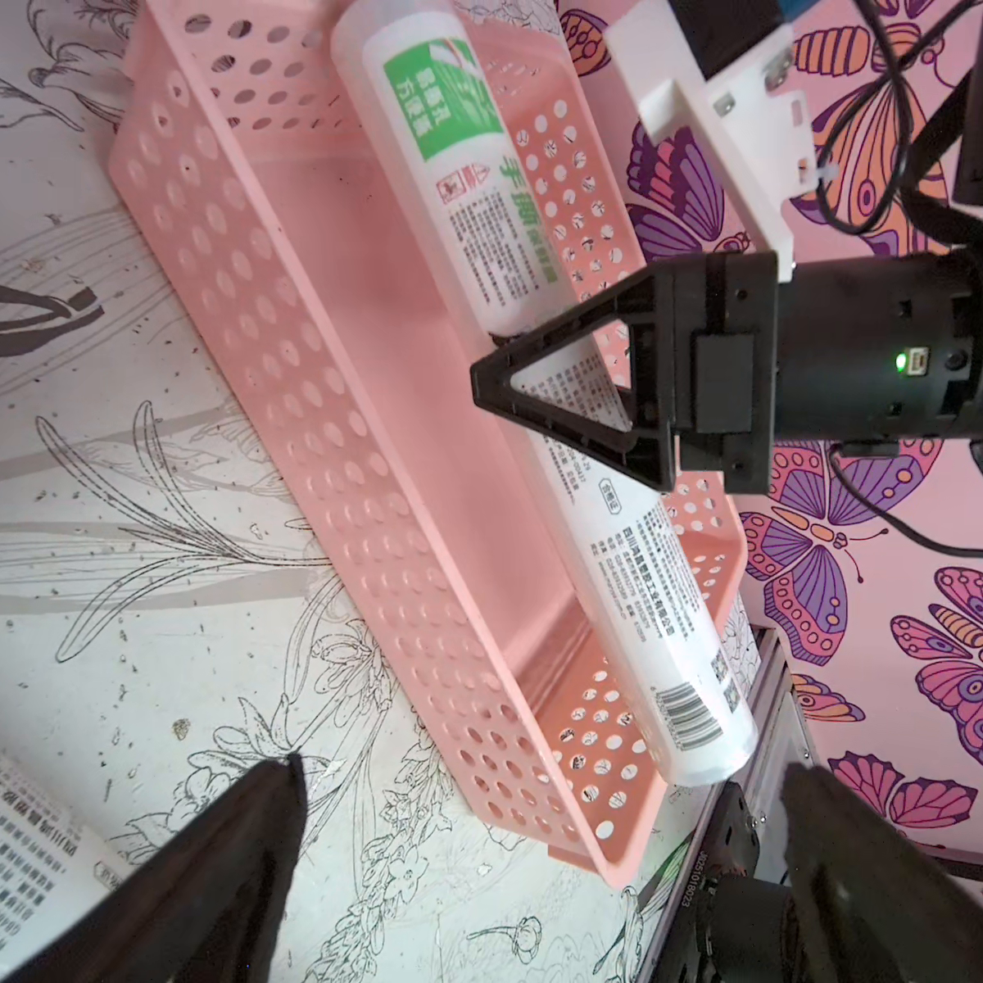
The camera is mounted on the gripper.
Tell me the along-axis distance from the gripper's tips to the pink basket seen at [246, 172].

129 mm.

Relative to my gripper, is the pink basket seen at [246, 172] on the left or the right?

Left.

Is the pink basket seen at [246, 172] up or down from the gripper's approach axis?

Up.

